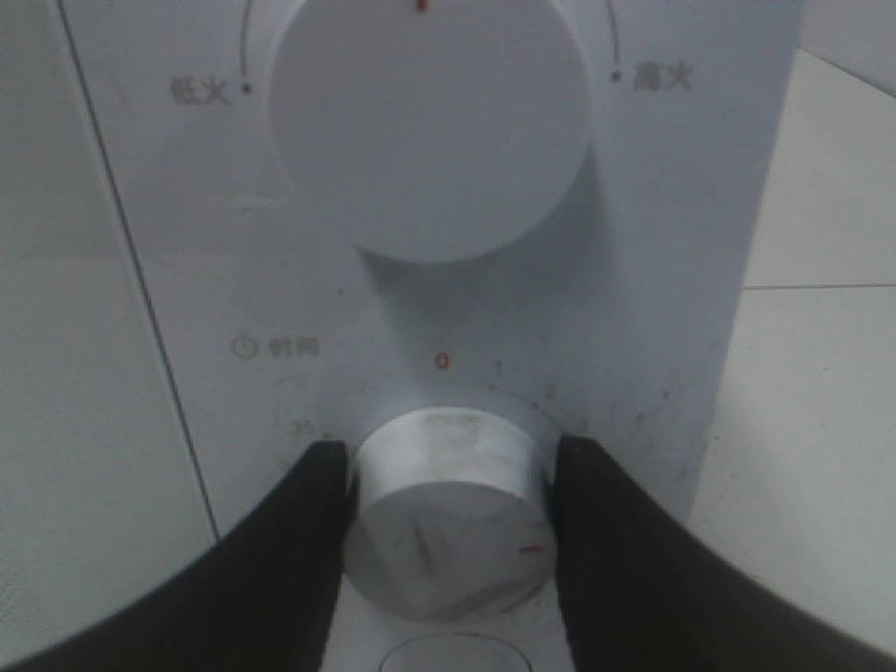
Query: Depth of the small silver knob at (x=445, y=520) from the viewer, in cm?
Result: Its depth is about 11.0 centimeters.
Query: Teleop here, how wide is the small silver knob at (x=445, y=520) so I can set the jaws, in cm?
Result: About 3.1 centimeters, judging by the image.
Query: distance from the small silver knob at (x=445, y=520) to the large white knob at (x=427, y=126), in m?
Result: It comes to 0.062 meters.
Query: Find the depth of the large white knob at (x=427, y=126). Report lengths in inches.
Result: It's about 3.2 inches away.
